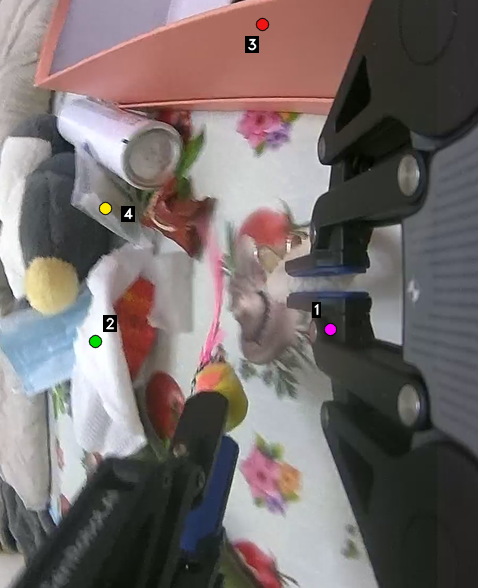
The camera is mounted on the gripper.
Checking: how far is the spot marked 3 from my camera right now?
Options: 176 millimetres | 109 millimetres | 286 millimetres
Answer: 109 millimetres
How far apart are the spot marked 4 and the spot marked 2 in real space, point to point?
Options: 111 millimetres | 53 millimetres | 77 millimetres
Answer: 111 millimetres
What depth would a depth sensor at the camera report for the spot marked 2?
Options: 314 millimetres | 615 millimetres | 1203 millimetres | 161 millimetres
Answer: 314 millimetres
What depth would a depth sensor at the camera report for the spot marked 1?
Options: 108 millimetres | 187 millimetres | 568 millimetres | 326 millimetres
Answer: 108 millimetres
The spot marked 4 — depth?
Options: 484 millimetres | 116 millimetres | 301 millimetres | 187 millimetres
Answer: 301 millimetres
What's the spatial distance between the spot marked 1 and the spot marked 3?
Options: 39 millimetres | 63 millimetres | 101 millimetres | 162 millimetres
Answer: 101 millimetres
